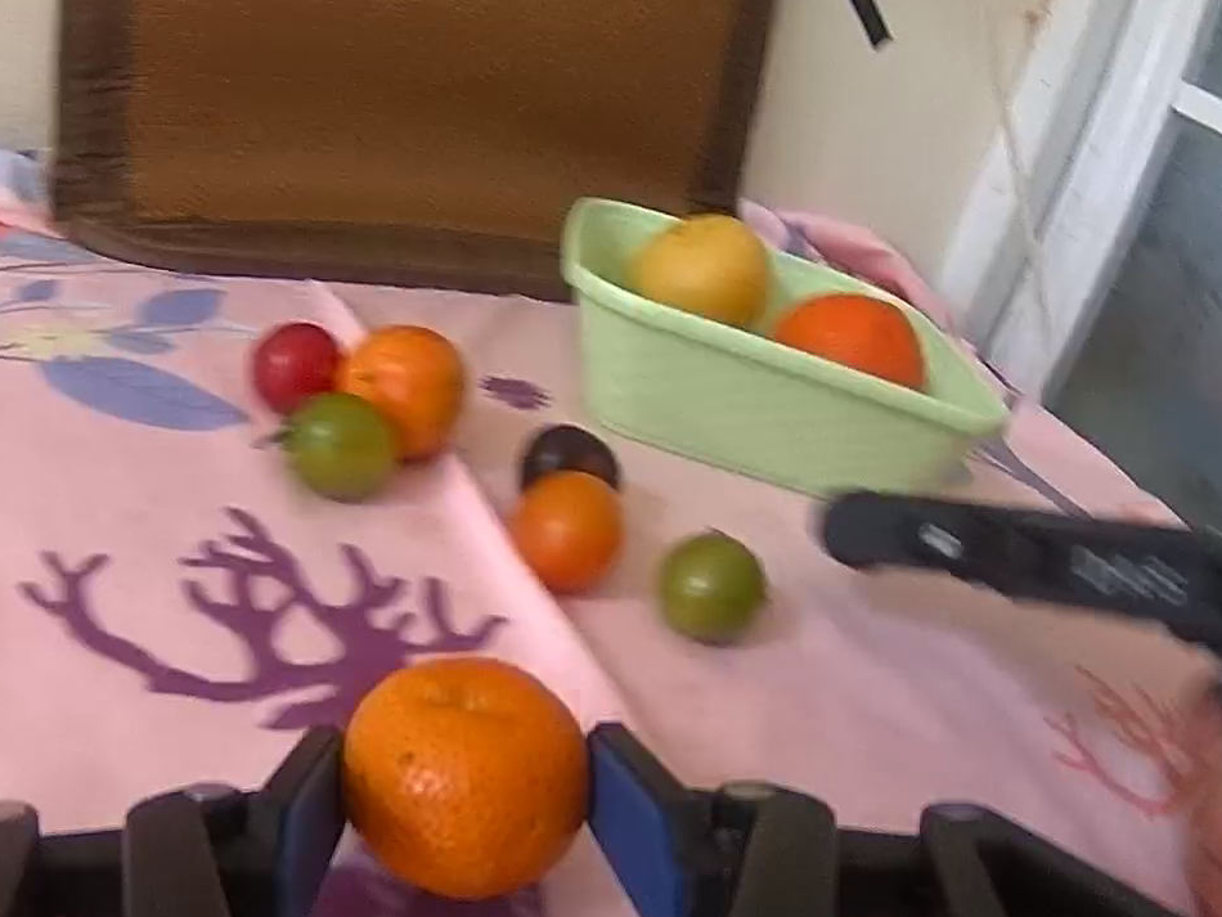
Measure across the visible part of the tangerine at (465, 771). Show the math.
Physical size ≈ 3.8 cm
Endpoints: (465, 657), (465, 899)
Apparent size = 899 - 657 = 242 px
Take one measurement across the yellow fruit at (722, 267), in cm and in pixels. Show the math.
Physical size ≈ 5.6 cm
Endpoints: (647, 243), (769, 283)
Apparent size = √((769 - 647)² + (283 - 243)²) = 128 px
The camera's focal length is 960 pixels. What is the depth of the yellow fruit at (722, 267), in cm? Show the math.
Depth = focal length · physical size / apparent size = 960 · 5.6 / 128 = 42.0 cm
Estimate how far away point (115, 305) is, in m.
0.332
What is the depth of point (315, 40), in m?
0.422
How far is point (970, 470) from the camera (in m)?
0.411
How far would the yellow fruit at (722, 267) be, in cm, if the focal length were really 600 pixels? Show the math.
Depth = focal length · physical size / apparent size = 600 · 5.6 / 128 = 26.2 cm
